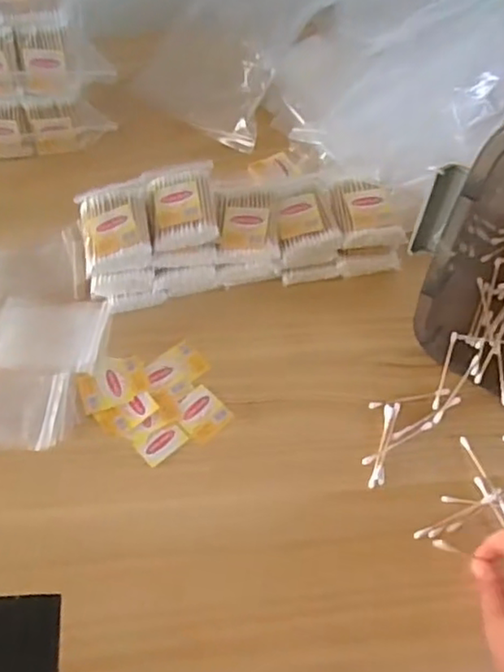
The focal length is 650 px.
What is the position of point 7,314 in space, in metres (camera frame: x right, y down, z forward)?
(-0.222, -0.020, 0.588)

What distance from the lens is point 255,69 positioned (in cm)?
67.0

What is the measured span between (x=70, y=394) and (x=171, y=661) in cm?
22.6

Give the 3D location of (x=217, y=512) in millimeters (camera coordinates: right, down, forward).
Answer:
(-27, 136, 504)

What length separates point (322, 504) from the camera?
0.512 meters

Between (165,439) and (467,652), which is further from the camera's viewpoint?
(165,439)

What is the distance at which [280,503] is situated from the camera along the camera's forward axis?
50.9 cm

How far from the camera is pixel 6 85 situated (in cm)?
63.1

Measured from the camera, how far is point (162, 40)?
75.0 centimetres

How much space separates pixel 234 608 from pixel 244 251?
0.284 m

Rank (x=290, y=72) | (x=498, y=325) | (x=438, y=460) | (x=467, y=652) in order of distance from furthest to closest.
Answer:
(x=290, y=72) > (x=498, y=325) > (x=438, y=460) > (x=467, y=652)

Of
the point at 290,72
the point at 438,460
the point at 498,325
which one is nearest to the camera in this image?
the point at 438,460

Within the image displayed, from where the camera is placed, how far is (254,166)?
2.191ft

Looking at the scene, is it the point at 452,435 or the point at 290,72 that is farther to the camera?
the point at 290,72

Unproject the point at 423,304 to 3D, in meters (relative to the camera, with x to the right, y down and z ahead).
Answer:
(0.141, -0.026, 0.536)

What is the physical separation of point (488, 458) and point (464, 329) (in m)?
0.119

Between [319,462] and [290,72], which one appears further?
[290,72]

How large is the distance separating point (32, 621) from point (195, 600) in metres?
0.118

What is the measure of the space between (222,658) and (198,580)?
55 mm

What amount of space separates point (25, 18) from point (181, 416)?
39.2 centimetres

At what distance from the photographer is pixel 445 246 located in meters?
0.490

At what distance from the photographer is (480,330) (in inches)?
22.82

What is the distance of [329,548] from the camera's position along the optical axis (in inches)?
19.74
